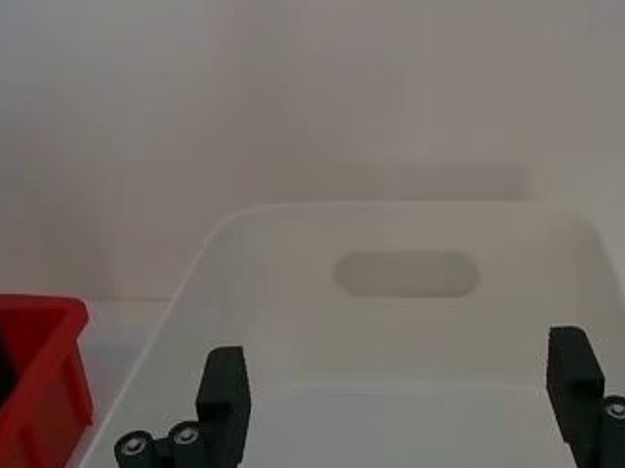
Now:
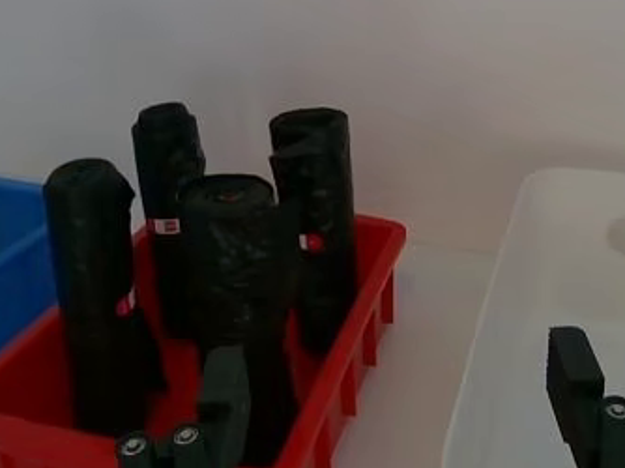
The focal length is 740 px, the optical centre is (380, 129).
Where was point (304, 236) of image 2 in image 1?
out of view
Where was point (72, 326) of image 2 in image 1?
out of view
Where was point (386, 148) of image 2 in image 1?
[88, 194]
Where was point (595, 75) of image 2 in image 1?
[311, 81]
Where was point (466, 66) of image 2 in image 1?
[159, 86]
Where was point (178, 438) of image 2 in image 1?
on the gripper
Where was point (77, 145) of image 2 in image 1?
out of view
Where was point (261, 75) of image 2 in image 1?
out of view
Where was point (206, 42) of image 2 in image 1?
out of view
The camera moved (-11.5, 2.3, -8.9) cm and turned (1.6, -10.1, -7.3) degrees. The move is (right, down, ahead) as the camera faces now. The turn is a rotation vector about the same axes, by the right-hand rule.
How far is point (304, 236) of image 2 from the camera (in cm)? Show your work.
Same point in image 1: out of view, so can't triangulate
Depth by eye ≈ 44.8 cm
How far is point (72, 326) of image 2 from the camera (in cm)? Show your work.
Same point in image 1: out of view, so can't triangulate
Depth by eye ≈ 38.0 cm
